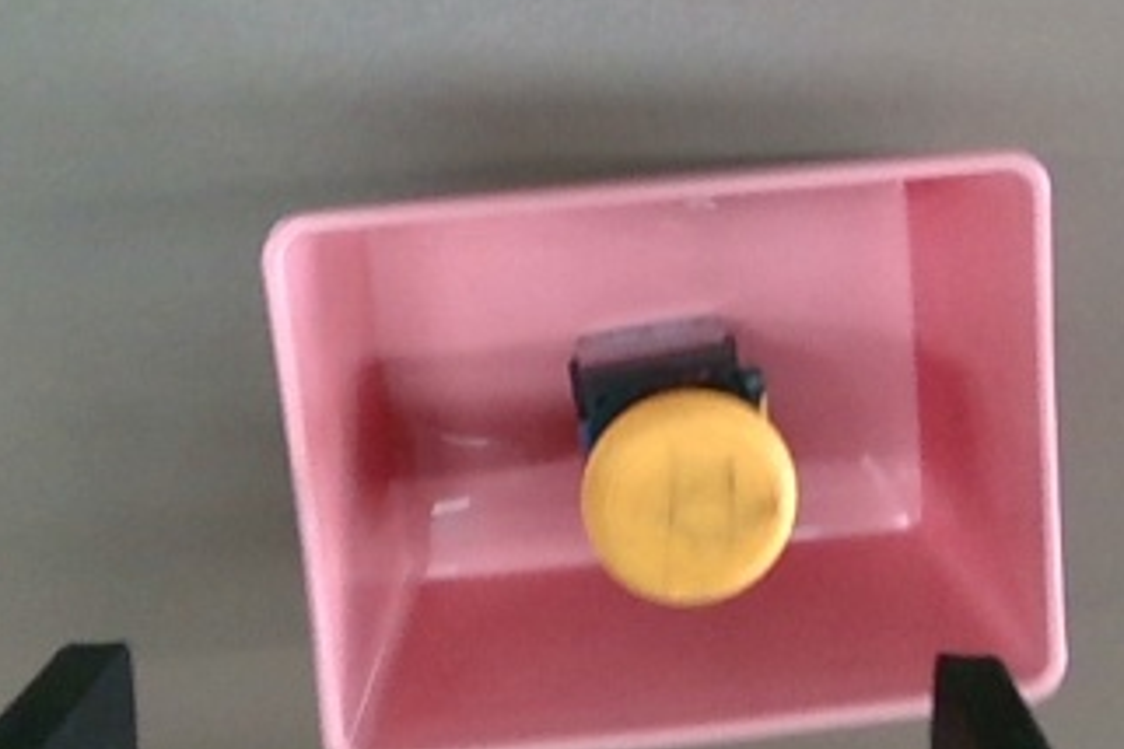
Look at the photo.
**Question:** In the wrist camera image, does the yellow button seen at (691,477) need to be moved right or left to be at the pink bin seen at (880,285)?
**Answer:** right

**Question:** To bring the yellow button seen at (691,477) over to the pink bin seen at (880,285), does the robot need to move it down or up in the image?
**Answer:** up

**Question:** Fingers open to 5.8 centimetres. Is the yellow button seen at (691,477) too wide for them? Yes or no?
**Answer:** no

